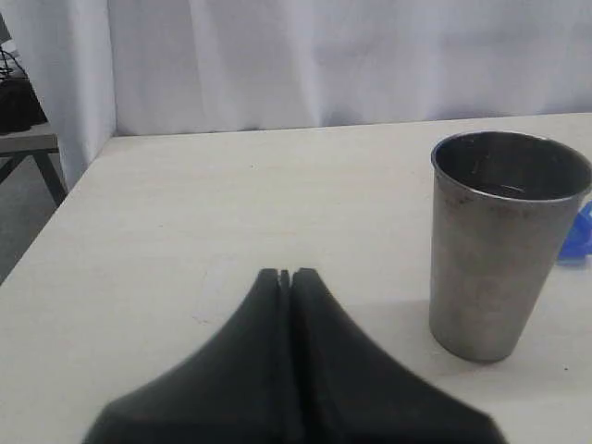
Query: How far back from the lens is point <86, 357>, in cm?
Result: 34.2 centimeters.
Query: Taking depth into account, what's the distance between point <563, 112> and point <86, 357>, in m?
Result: 0.694 meters.
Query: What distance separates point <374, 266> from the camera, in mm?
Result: 409 millimeters.
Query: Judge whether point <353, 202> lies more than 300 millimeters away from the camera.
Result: Yes.
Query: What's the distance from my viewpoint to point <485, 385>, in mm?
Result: 305 millimeters.
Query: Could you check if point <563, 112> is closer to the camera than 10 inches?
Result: No.
